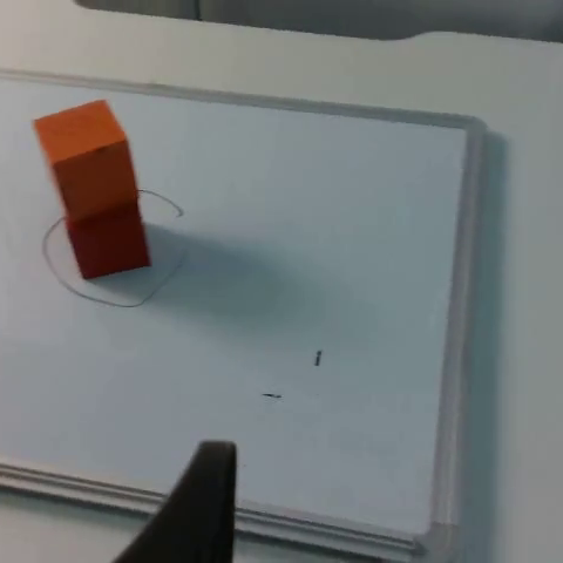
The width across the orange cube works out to 4.8 cm.
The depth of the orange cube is 43.4 cm.
